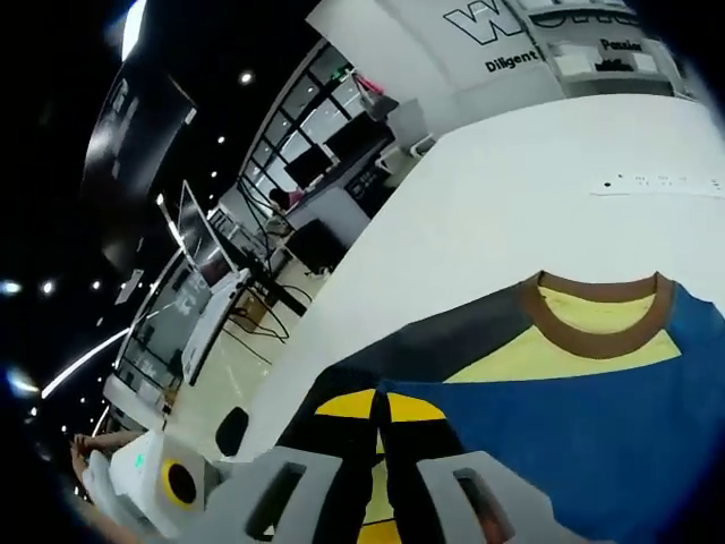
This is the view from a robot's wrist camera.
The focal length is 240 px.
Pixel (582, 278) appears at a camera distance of 15.0 centimetres.
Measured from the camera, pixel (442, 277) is 27.3 centimetres away.
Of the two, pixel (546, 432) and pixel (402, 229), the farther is pixel (402, 229).
